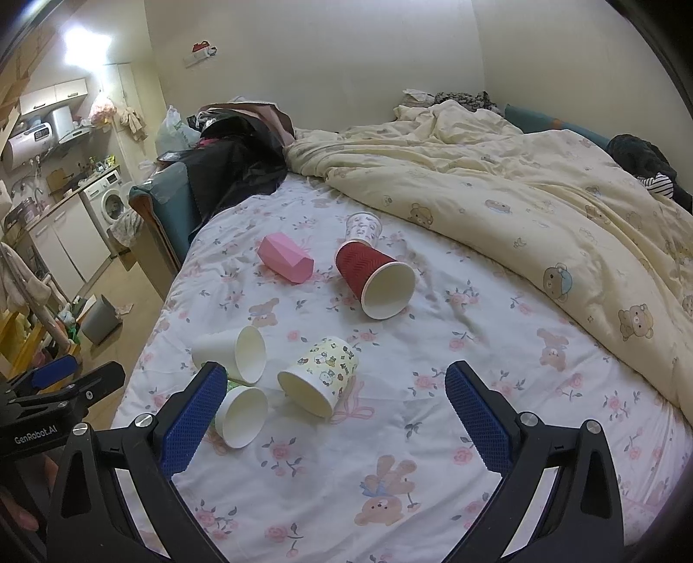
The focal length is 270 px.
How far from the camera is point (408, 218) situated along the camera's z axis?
528 millimetres

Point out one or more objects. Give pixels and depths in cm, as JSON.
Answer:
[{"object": "yellow cartoon cup", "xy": [321, 379], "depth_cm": 24.8}, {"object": "red cup", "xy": [375, 279], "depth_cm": 33.8}]

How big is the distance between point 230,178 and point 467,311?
0.892 meters

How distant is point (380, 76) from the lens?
46.45 inches

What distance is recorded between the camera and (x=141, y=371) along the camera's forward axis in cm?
31.9

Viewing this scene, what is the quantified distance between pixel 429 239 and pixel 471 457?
383mm

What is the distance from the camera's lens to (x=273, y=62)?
1.117m

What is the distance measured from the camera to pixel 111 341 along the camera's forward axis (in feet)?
3.617

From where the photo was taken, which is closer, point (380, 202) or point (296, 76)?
point (380, 202)

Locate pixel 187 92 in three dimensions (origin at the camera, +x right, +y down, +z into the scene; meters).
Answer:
(-0.941, -1.243, 1.158)

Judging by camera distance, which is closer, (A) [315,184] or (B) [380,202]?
(B) [380,202]

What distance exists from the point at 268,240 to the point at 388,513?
447mm

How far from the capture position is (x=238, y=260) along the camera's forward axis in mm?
538

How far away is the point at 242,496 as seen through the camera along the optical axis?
0.660ft

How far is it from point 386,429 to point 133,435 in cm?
24.9

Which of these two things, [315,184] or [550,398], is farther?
[315,184]

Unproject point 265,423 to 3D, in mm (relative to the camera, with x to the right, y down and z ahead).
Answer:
(-81, 157, 273)

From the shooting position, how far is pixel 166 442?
6.1 cm
